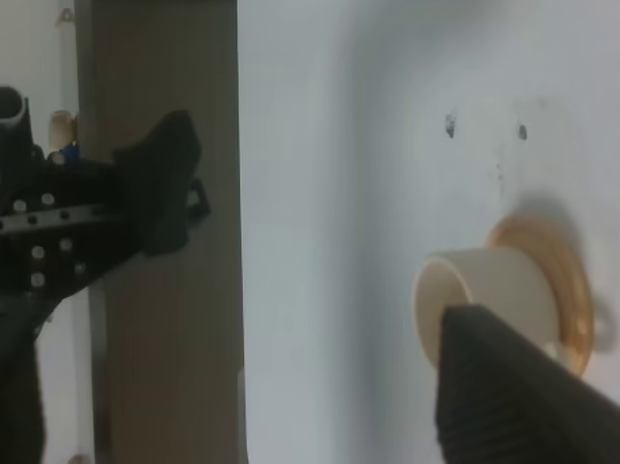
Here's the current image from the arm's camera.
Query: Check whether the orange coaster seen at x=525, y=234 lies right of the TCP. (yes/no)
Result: Yes.
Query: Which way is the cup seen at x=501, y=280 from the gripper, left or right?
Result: Right.
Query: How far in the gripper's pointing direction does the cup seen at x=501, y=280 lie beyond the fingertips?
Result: About 17.7cm.
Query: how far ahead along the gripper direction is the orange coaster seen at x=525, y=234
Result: About 20.3cm.
